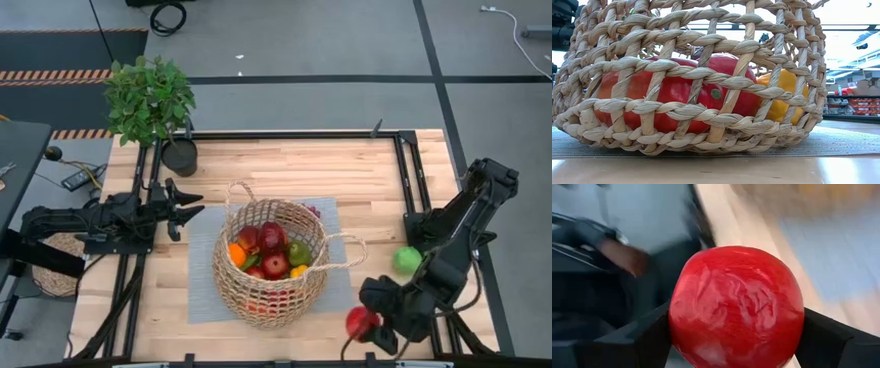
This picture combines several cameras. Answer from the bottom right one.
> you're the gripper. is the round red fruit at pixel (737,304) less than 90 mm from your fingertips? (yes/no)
yes
